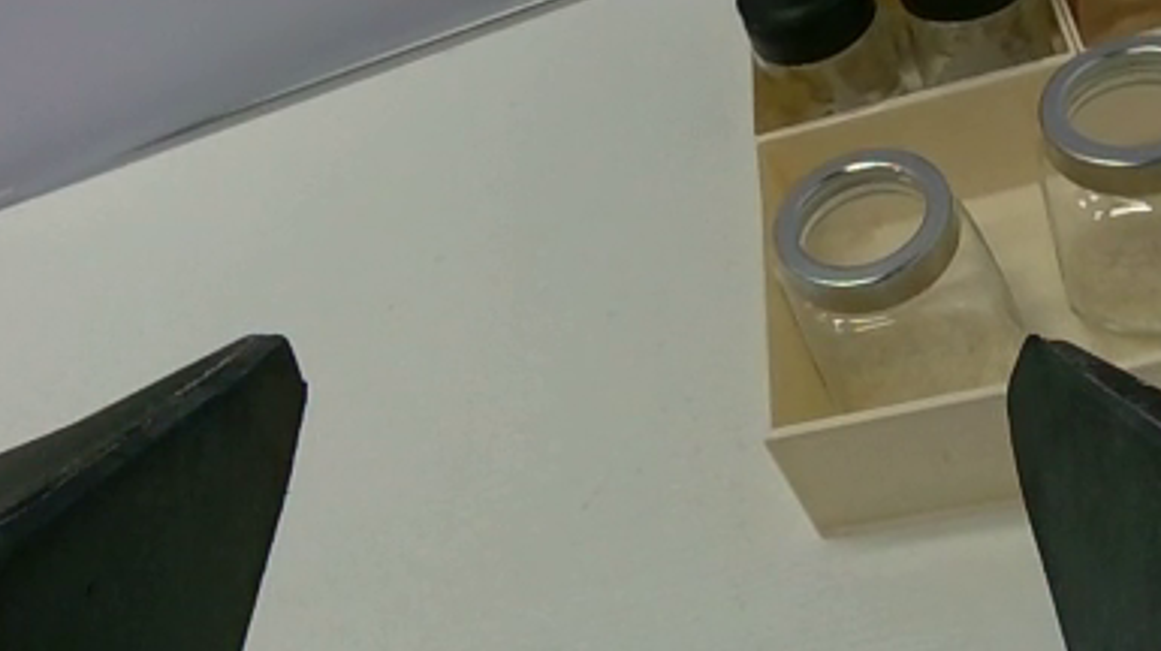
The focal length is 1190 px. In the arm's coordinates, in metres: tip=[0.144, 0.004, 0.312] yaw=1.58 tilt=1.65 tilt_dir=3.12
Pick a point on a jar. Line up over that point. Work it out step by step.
Jar: pixel (1156, 185)
Going straight down, the gripper lands: below the picture
Gap right in the picture ≈ 0.101 m
Gap up in the picture ≈ 0.209 m
Picture right, in the arm's axes = (cos(yaw), sin(yaw)) = (cos(1.58), sin(1.58)) = (-0.009, 1.000)
Picture up, in the arm's axes = (-sin(yaw), cos(yaw)) = (-1.000, -0.009)
Move = gap right × picture right + gap up × picture up = 0.101 × (-0.009, 1.000) + 0.209 × (-1.000, -0.009) = (-0.210, 0.099) m
Goal = tip + move = (0.144, 0.004) + (-0.210, 0.099) = (-0.066, 0.103) m
Length of the move = √((-0.210)² + 0.099²) = 0.232 m
Already lined up (within 0.02 m)? 0.232 ≥ 0.02, so no
